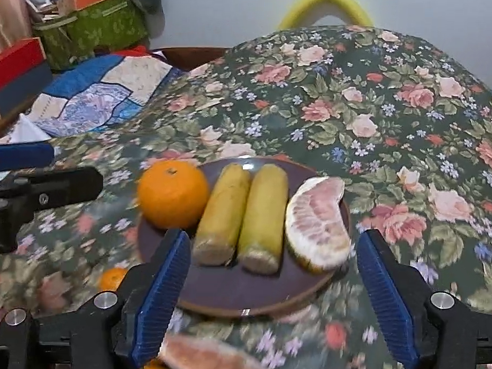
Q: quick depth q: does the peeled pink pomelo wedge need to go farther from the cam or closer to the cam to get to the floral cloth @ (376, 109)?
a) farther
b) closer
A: a
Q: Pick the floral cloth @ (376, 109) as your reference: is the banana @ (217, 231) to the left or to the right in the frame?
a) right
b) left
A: b
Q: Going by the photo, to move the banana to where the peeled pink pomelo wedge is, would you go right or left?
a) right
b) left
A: a
